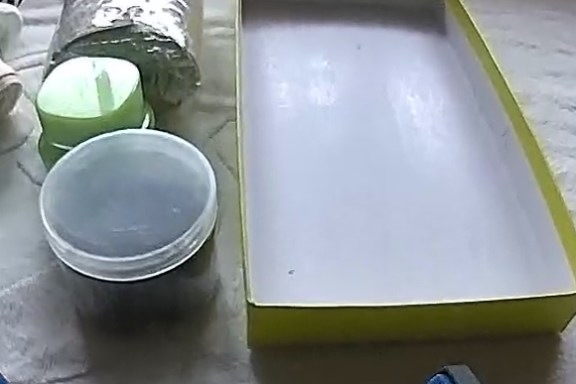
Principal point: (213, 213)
Question: How many m is the white lid from the camera along each axis? The axes are x right, y down, z forward; give signed x, y, z.
Answer: (-0.031, -0.004, 0.231)

